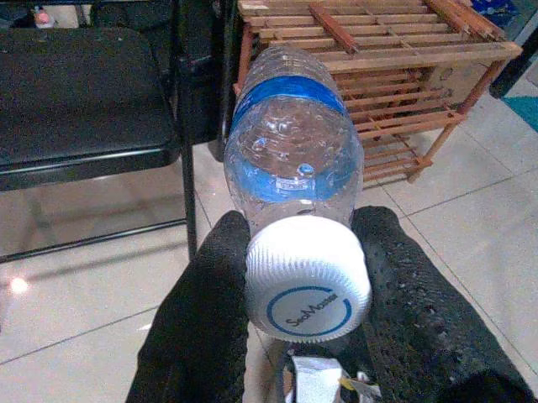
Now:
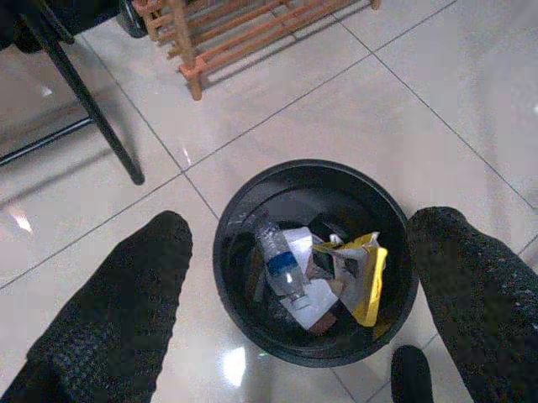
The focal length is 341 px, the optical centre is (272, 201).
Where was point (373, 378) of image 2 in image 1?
out of view
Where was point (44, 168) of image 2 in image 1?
[118, 246]
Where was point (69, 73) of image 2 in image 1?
[188, 187]
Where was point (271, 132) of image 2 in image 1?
hidden
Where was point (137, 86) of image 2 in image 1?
[212, 198]
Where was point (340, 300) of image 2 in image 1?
out of view
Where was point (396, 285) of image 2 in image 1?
out of view
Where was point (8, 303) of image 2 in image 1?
[46, 364]
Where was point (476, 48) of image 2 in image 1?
[491, 232]
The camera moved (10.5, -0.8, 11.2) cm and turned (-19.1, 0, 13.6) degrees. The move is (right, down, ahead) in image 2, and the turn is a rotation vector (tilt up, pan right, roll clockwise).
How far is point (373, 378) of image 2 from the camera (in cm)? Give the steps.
Match in image 1: out of view, so can't triangulate
Depth by eye ≈ 60.2 cm
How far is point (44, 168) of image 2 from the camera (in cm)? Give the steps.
Match in image 1: (118, 246)
Lens distortion: small
Corrected for the turn = (118, 246) rotated by (19.1, 0, -13.6) degrees = (120, 167)
Disparity in x = 120 - 44 = 76 px
Pixels from centre = 120 - 272 = -152 px
Depth = (focal length * move right - pixels from centre * move ahead) / disparity = (341 * 10.5 - (-152) * 11.2) / 76 = (3580.5 - (-1702.4)) / 76 = 5282.9 / 76 = 69.5 cm
